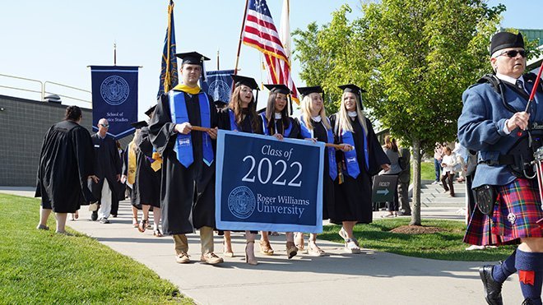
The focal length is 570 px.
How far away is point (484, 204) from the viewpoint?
12.9 feet

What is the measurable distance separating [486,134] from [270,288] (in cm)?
213

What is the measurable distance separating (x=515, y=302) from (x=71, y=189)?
6231 mm

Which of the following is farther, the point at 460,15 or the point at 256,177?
the point at 460,15

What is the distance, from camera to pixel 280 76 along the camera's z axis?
989 centimetres

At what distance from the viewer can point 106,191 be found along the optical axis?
11.7 m

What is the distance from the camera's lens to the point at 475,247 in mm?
7801

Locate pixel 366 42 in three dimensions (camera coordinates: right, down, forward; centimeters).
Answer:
(166, -192, 999)

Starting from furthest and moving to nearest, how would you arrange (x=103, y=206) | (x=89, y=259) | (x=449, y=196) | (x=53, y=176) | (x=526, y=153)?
(x=449, y=196)
(x=103, y=206)
(x=53, y=176)
(x=89, y=259)
(x=526, y=153)

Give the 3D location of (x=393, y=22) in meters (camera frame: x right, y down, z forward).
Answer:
(2.05, -2.18, 9.62)

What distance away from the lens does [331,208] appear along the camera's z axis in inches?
281

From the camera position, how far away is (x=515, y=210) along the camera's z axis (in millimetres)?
3713

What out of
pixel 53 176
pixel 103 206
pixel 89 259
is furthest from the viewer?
pixel 103 206

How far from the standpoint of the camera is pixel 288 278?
17.2 feet

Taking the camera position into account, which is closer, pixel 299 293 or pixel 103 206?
pixel 299 293

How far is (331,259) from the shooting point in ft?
21.6

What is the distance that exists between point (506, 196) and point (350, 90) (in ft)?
12.4

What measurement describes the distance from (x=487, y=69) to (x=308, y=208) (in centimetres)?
451

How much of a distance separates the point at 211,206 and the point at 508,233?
316 centimetres

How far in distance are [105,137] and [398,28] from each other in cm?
629

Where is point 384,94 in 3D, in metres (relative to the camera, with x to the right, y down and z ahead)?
(1.91, -0.97, 9.67)

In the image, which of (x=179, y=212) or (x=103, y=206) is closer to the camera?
(x=179, y=212)

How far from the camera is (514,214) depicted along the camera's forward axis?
3.71 m
